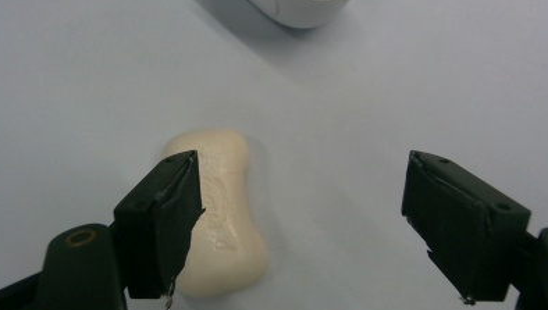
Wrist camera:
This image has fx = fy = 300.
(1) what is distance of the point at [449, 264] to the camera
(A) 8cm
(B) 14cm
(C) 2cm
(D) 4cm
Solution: A
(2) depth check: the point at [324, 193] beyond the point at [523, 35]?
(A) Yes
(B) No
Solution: B
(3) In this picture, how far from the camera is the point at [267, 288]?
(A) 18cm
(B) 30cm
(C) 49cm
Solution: A
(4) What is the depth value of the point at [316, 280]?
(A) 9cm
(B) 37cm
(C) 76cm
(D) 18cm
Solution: D
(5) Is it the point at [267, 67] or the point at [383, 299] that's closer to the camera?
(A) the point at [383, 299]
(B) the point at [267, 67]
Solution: A
